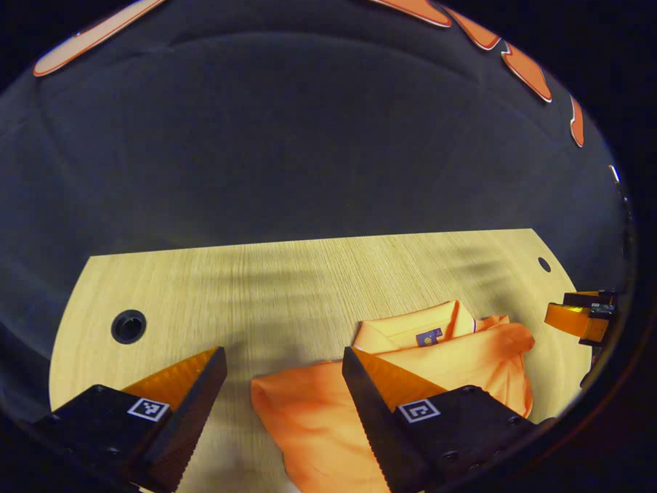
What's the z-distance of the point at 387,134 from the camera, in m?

It's 0.235 m away.

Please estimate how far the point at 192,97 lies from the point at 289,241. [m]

I get 0.271 m.

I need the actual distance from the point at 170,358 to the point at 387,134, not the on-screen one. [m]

Approximately 0.386 m.

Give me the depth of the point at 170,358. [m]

0.191 m or so.

